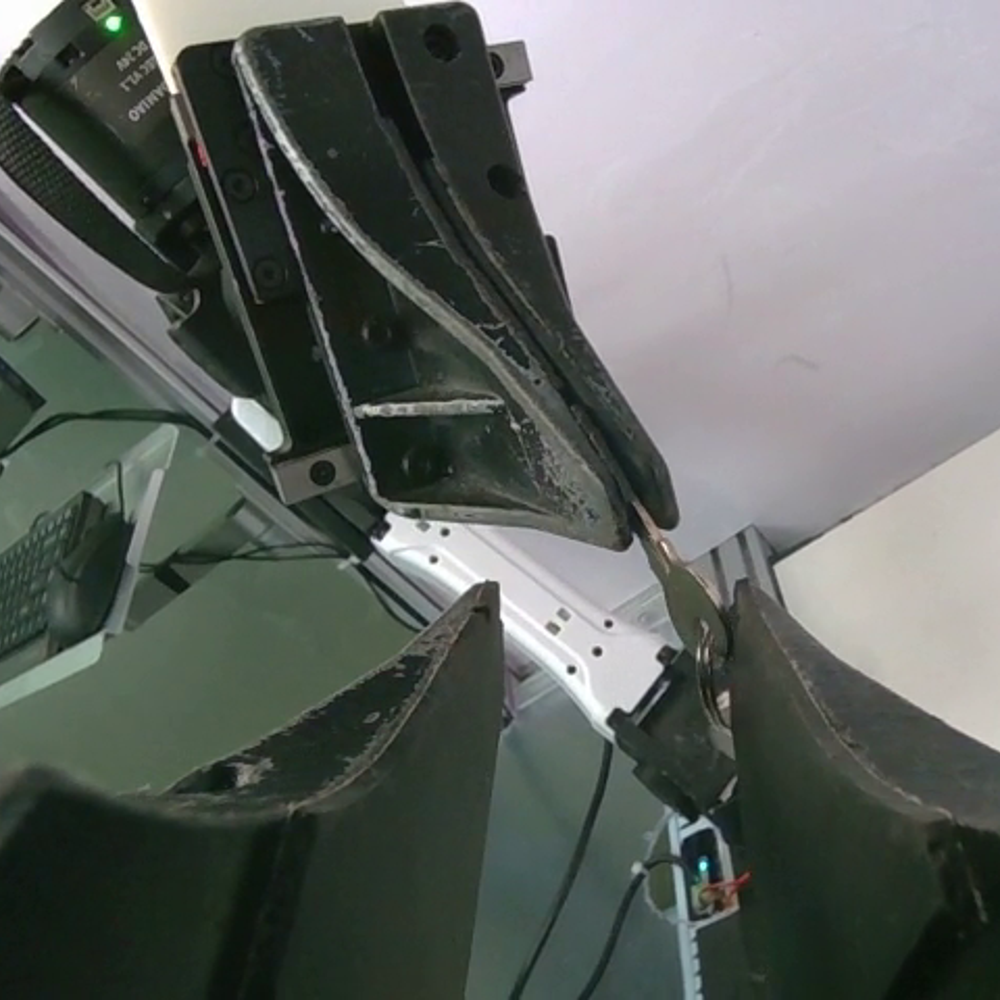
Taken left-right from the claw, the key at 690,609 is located 12 millimeters to the right.
